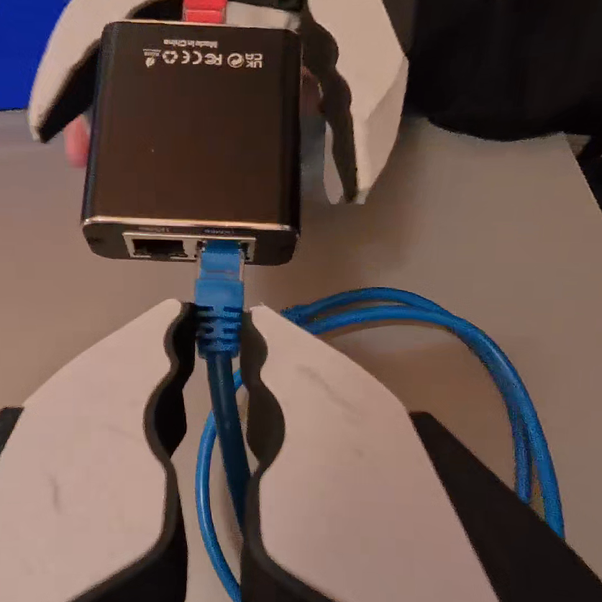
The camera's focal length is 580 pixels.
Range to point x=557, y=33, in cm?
Approximately 31.1 cm.
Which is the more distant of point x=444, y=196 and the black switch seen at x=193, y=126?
Point x=444, y=196 is more distant.
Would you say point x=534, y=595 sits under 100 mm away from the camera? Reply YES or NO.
YES
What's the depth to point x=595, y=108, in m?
Looks like 0.332 m.
